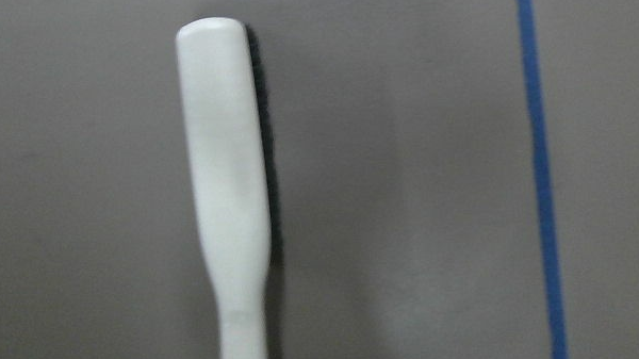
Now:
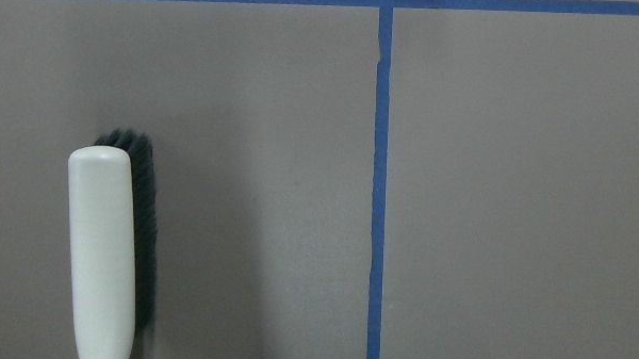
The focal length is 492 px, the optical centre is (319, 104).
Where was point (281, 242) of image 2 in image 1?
[420, 132]
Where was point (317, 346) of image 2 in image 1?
[481, 255]
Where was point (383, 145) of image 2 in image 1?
[527, 1]
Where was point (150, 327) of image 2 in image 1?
[280, 251]
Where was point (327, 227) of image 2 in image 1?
[473, 108]
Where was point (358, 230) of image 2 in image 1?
[511, 107]
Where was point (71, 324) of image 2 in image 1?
[190, 257]
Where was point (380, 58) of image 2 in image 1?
out of view
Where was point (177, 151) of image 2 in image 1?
[287, 42]
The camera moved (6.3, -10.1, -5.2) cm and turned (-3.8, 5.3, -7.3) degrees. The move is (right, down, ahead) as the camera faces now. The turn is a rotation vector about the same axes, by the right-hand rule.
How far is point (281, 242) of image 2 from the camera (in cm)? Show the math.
Match in image 1: (420, 132)
Lens distortion: small
With the camera's turn undone = (420, 132) rotated by (3.8, -5.3, 7.3) degrees = (371, 109)
Shift in y = 109 − 242 = -133 px
Pixels from centre = 109 − 104 = 5 px
Depth = (focal length × move down − pixels from centre × move ahead) ÷ shift = (492 × (-10.1) − 5 × (-5.2)) ÷ (-133) = (-4969.2 − (-26)) ÷ (-133) = -4943.2 ÷ (-133) = 37.2 cm
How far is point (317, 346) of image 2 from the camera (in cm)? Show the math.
Match in image 1: (481, 255)
Lens distortion: small
With the camera's turn undone = (481, 255) rotated by (3.8, -5.3, 7.3) degrees = (412, 233)
Shift in y = 233 − 346 = -113 px
Pixels from centre = 233 − 104 = 129 px
Depth = (focal length × move down − pixels from centre × move ahead) ÷ shift = (492 × (-10.1) − 129 × (-5.2)) ÷ (-113) = (-4969.2 − (-670.8)) ÷ (-113) = -4298.4 ÷ (-113) = 38.0 cm
